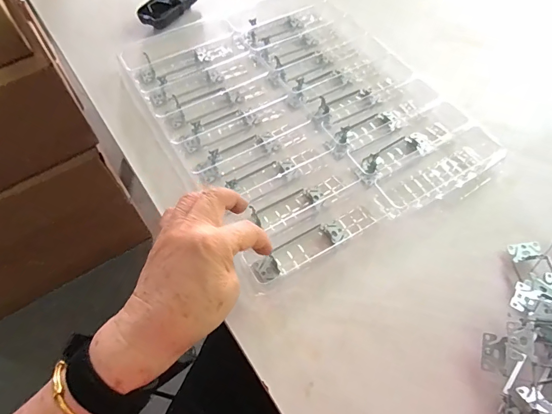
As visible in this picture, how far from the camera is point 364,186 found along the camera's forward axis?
0.447m

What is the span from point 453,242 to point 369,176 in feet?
0.389

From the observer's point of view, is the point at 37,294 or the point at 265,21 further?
the point at 37,294

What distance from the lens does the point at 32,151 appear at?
0.822m

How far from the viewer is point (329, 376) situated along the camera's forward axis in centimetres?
34.2

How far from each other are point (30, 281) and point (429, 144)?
1105mm

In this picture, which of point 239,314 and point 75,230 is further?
point 75,230

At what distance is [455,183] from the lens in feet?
1.404

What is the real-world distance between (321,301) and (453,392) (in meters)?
0.140

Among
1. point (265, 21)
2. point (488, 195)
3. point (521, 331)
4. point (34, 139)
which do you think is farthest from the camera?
point (34, 139)

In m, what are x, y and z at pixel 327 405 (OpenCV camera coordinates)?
(0.045, 0.174, 0.330)

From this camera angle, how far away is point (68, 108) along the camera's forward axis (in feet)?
2.592

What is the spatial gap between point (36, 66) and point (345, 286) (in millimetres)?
684

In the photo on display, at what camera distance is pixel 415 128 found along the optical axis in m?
0.495

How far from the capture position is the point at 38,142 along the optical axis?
2.677ft

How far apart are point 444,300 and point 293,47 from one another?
0.415m

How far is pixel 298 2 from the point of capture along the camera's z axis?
62.1 centimetres

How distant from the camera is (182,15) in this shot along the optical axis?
24.56 inches

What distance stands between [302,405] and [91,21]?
640 mm

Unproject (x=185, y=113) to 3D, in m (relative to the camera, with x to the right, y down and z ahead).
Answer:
(-0.118, -0.123, 0.508)

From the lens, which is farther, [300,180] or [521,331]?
[300,180]

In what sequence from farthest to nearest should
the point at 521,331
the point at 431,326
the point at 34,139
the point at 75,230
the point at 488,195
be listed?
the point at 75,230 > the point at 34,139 > the point at 488,195 > the point at 431,326 > the point at 521,331

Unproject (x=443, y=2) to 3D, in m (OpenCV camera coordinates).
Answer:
(0.294, -0.358, 0.666)
